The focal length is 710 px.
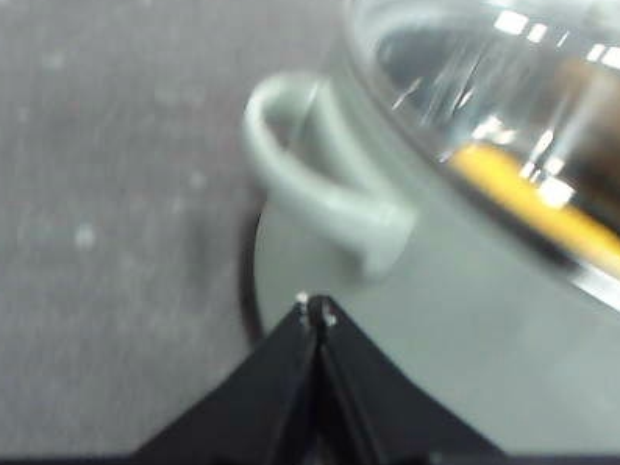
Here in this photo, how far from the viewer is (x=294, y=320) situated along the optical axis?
0.392 feet

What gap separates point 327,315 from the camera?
4.81 inches

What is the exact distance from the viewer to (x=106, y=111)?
409 mm

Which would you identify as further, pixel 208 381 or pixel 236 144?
pixel 236 144

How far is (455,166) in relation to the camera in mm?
195

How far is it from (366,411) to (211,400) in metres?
0.02

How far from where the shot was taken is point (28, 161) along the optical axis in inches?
14.09

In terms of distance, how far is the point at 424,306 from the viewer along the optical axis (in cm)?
20.9

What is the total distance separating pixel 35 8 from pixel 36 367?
29.4 cm

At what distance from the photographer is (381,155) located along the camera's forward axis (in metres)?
0.21

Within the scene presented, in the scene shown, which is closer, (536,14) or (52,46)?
(536,14)

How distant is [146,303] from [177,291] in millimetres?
16

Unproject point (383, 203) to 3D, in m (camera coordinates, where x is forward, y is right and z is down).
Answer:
(0.206, 0.021, -0.008)

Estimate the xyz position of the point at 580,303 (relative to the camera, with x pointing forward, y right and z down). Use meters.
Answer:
(0.179, 0.067, 0.018)

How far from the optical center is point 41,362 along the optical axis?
0.910ft

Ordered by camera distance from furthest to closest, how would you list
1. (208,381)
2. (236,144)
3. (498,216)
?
(236,144)
(208,381)
(498,216)

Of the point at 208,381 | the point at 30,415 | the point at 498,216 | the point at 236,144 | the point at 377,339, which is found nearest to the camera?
the point at 498,216

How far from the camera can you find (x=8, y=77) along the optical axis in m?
0.41

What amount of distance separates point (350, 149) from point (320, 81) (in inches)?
1.53

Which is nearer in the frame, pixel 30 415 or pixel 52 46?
pixel 30 415

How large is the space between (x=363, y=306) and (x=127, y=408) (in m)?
0.11

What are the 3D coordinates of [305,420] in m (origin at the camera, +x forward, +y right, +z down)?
(0.110, -0.001, 0.028)

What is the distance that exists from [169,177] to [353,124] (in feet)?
0.59
